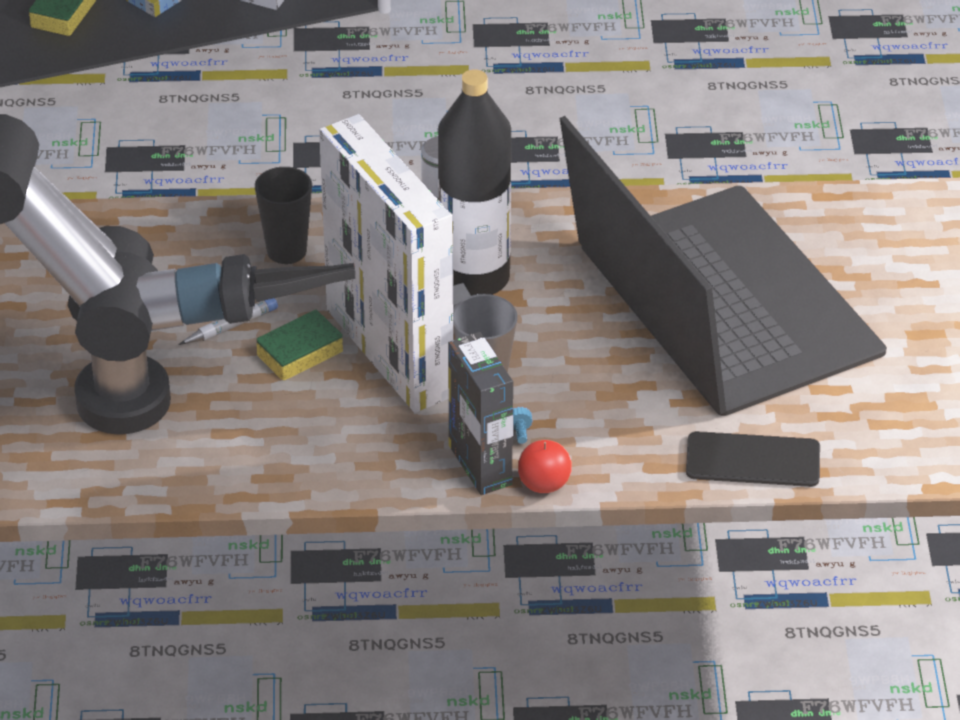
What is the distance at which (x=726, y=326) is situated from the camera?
3948 millimetres

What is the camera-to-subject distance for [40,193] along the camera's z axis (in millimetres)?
3623

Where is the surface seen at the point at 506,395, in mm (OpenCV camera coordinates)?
(30, 40, 3665)

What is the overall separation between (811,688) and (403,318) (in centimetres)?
96.7

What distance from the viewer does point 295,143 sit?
5.247 metres

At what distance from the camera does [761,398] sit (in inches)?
152.06

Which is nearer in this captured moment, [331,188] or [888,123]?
[331,188]

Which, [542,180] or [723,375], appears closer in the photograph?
[723,375]

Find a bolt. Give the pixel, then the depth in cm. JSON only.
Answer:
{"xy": [521, 423], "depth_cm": 381.7}

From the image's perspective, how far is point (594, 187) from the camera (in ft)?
12.809

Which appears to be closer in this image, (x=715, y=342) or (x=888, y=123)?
(x=715, y=342)

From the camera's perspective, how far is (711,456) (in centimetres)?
379.3

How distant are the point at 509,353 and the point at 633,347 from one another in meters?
0.170

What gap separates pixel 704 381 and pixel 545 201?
412 millimetres

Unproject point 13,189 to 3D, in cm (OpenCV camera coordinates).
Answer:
(-51.4, -18.8, 358.7)

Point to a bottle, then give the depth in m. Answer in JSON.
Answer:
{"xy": [477, 186], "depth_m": 3.880}

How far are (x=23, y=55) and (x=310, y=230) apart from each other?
1.455 m

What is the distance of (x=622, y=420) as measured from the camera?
384.8 cm

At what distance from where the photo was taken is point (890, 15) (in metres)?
5.492
